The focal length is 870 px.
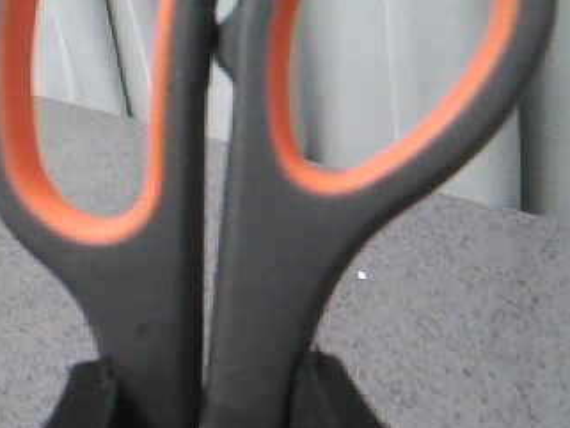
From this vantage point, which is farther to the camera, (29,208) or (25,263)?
(25,263)

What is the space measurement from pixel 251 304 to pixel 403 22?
414 mm

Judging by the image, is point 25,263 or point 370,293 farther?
point 25,263

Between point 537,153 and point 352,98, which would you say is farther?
point 352,98

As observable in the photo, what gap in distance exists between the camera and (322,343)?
1.313ft

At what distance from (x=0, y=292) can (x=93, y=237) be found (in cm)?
38.5

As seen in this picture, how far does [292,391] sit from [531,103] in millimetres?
430

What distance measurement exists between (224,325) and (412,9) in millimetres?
411

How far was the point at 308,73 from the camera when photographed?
60.9 cm

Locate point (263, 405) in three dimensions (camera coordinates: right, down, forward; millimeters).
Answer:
(-3, 24, 108)

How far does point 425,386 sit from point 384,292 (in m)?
0.076

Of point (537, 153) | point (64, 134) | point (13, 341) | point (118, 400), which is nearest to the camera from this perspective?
point (118, 400)

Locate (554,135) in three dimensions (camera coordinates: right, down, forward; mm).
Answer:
(151, -44, 506)

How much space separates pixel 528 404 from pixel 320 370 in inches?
10.50

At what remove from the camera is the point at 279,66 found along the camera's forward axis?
0.348 ft

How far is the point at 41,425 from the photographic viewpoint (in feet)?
1.188

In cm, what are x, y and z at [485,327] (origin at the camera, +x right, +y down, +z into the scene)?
(8.9, 5.1, 40.2)

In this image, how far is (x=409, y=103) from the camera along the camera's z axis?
20.52 inches

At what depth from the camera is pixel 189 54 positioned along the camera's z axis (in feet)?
0.346

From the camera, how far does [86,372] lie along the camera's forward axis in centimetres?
10.8

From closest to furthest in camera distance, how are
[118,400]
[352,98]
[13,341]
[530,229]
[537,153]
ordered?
1. [118,400]
2. [13,341]
3. [530,229]
4. [537,153]
5. [352,98]

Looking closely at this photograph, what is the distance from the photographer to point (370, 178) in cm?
10.4

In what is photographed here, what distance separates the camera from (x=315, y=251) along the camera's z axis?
105 mm
